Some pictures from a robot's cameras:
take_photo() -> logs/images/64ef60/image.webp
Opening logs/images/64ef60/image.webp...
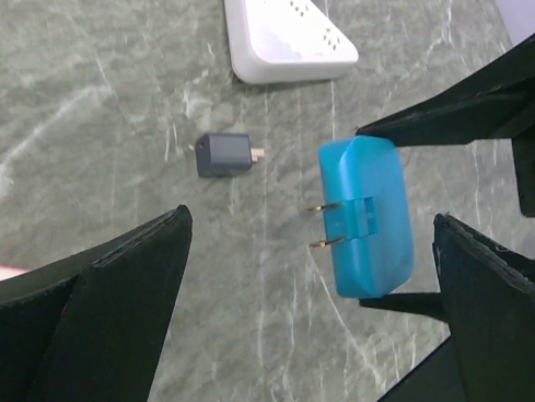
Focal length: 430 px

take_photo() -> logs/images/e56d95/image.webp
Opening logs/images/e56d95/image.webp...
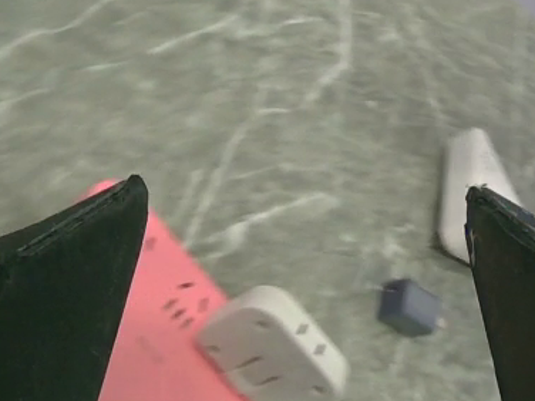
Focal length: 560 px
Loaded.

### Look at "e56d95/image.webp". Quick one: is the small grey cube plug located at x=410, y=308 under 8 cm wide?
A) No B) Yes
B)

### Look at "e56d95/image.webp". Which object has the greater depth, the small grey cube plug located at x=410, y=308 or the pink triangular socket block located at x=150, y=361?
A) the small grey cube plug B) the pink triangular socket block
A)

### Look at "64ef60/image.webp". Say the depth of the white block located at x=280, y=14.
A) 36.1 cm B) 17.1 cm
A)

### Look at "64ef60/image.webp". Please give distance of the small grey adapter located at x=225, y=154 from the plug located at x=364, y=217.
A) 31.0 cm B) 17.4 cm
B)

